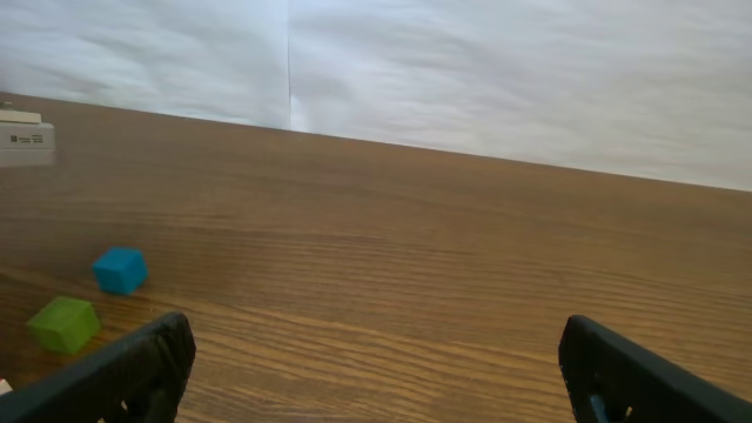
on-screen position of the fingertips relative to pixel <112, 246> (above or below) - Below
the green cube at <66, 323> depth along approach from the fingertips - 11.6 centimetres
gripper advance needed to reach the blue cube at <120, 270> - 17.6 centimetres
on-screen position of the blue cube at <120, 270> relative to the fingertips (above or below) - Above
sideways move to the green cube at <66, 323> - Left by 21.1 centimetres
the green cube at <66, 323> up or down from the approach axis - Down
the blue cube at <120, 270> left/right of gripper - Left
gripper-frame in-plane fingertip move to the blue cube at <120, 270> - Left by 21.1 centimetres; down by 11.4 centimetres
